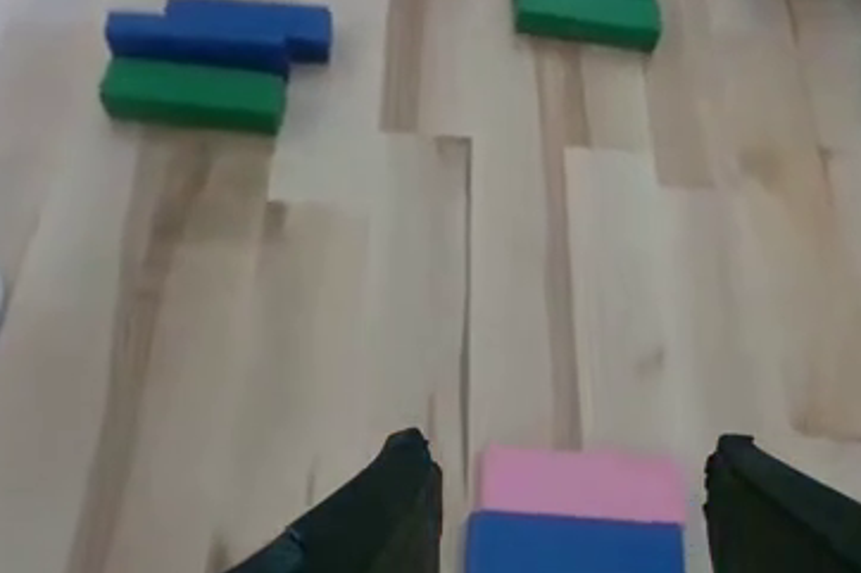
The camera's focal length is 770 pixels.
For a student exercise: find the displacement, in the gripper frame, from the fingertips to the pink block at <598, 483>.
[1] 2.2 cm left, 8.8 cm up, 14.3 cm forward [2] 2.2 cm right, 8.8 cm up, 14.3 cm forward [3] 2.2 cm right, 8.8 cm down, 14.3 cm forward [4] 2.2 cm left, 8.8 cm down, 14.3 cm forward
[3]
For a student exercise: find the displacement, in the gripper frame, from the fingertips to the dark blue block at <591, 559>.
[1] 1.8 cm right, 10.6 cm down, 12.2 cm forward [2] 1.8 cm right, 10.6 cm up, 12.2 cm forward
[1]
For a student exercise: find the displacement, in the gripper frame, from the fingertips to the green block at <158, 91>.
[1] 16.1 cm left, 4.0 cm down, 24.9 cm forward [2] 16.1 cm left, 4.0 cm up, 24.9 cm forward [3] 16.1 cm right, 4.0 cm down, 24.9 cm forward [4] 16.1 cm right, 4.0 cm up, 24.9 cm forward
[2]
